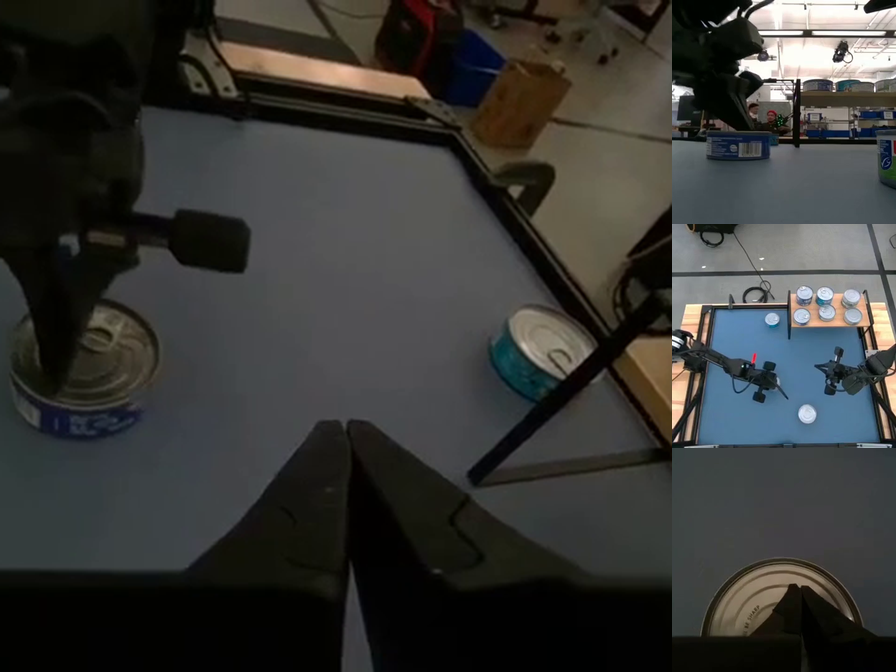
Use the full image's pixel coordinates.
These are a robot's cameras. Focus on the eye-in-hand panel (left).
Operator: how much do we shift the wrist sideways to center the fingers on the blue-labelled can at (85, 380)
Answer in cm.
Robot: 12.1 to the left
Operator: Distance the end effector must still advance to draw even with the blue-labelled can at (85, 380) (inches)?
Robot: 8.5
